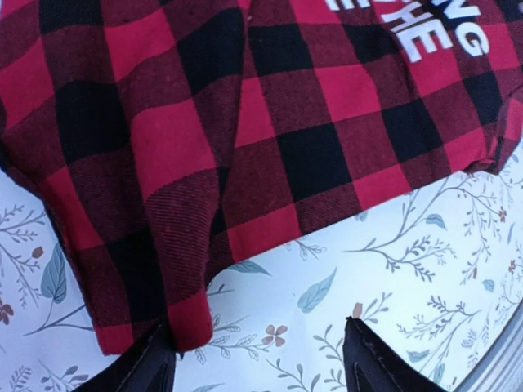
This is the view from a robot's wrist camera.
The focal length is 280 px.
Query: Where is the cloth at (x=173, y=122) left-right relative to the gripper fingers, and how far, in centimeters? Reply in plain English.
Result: For the fingers to line up with the cloth at (x=173, y=122), the hand should shift 3.5 cm to the left.
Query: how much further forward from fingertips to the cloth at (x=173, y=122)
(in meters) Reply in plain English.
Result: The forward distance from the fingertips along the gripper's pointing direction to the cloth at (x=173, y=122) is 0.047 m.
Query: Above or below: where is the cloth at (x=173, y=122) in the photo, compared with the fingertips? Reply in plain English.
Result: In the photo, the cloth at (x=173, y=122) is above the fingertips.
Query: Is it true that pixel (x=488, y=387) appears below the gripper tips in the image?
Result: Yes.
